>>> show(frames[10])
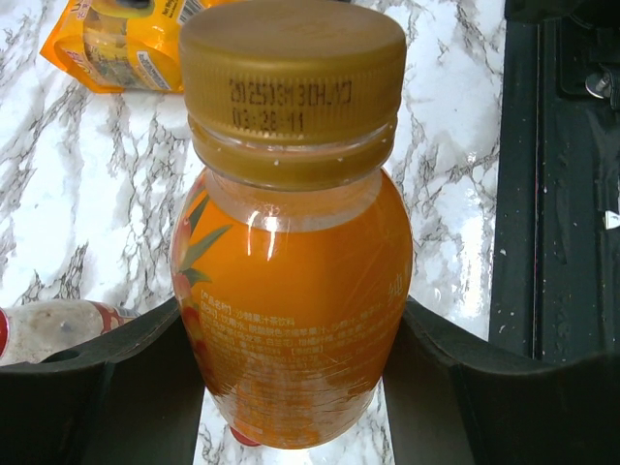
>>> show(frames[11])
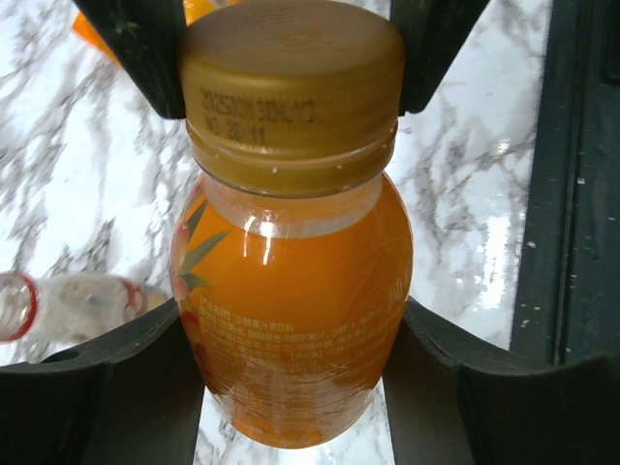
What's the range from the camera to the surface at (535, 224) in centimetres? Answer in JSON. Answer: {"value_cm": 31.1}
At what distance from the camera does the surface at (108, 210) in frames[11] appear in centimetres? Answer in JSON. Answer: {"value_cm": 38.6}
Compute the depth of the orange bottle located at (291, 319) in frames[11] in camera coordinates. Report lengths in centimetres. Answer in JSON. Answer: {"value_cm": 7.3}
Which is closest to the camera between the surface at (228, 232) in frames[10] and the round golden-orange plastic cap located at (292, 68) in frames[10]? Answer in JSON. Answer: {"value": "round golden-orange plastic cap located at (292, 68) in frames[10]"}
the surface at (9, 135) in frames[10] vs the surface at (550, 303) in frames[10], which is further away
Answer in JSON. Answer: {"value": "surface at (9, 135) in frames[10]"}
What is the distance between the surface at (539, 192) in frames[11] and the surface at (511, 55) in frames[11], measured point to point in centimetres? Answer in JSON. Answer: {"value_cm": 13.8}
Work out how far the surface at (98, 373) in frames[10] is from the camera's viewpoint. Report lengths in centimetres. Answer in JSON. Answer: {"value_cm": 6.5}
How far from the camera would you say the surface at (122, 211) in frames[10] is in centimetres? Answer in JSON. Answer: {"value_cm": 37.9}
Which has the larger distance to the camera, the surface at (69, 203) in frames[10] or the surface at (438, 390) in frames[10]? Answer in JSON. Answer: {"value": "surface at (69, 203) in frames[10]"}
